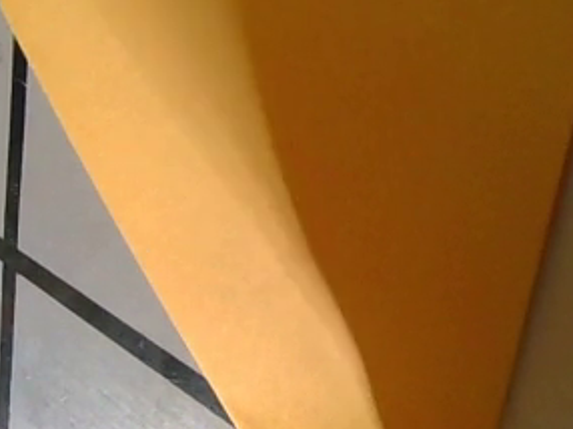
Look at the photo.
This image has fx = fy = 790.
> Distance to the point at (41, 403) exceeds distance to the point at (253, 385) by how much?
About 0.038 m
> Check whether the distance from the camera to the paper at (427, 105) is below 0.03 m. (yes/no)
No
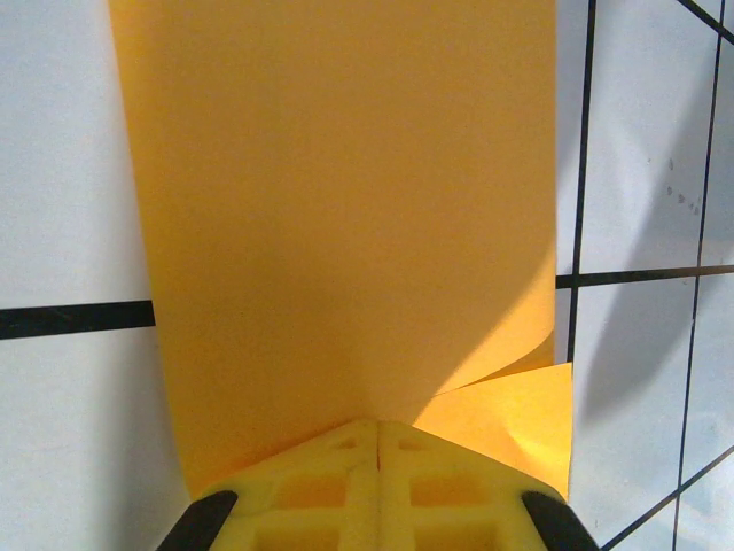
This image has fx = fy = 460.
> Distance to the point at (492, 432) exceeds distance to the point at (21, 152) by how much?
About 0.057 m
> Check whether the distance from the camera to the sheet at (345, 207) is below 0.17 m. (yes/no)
Yes
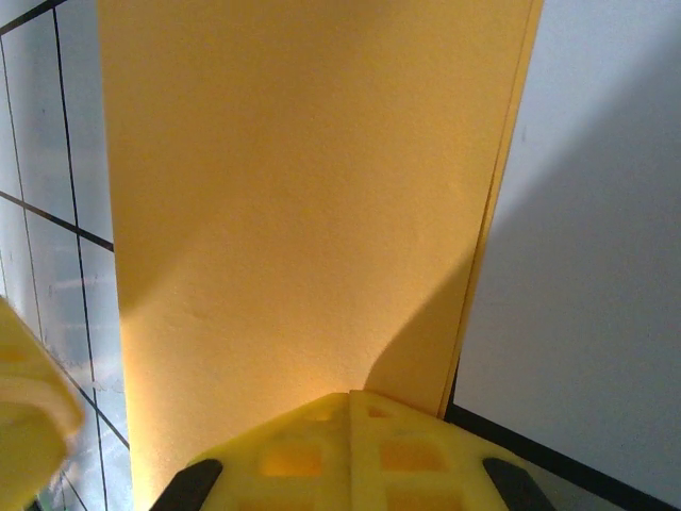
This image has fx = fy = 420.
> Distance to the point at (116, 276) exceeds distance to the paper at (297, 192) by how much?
About 0.074 m
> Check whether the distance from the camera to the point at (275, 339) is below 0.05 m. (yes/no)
No
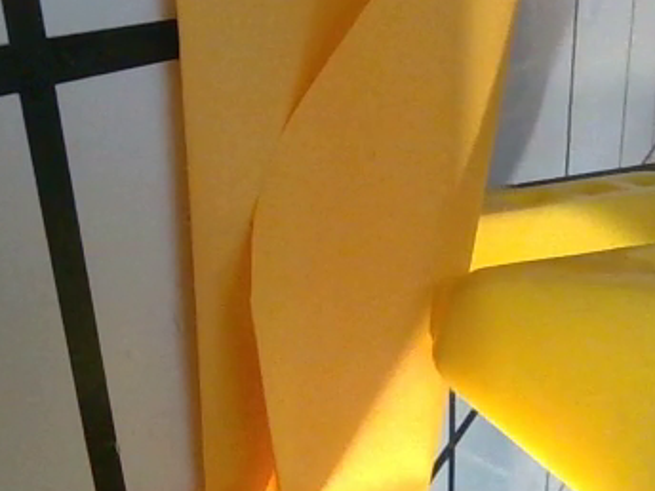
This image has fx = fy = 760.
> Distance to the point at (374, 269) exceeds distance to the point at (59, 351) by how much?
About 0.039 m
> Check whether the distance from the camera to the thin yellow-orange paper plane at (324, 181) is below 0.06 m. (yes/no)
No
